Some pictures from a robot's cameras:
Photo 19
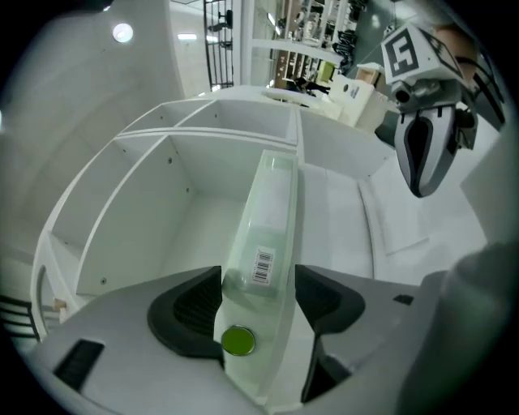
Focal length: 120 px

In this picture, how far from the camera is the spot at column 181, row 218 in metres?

roughly 0.372 meters

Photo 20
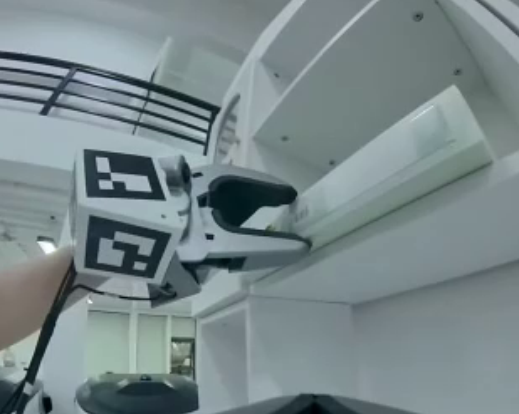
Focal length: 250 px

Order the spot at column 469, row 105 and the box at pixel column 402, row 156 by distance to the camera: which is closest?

the box at pixel column 402, row 156

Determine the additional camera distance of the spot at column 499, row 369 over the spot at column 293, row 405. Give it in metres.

roughly 0.110 meters

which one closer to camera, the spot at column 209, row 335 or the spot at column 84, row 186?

the spot at column 84, row 186

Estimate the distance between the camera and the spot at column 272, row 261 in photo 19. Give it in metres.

roughly 0.096 meters

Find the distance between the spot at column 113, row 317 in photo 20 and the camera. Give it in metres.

roughly 5.369 meters

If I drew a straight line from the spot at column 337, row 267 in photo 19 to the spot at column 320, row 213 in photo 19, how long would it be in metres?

roughly 0.210 meters

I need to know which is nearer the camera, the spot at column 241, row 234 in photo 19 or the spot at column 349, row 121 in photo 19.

the spot at column 241, row 234 in photo 19

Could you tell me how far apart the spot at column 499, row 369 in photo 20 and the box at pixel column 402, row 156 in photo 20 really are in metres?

roughly 0.322 meters

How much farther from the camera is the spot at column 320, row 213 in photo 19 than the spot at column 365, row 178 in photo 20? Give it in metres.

0.258 meters

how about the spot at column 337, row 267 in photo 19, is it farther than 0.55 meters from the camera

nope

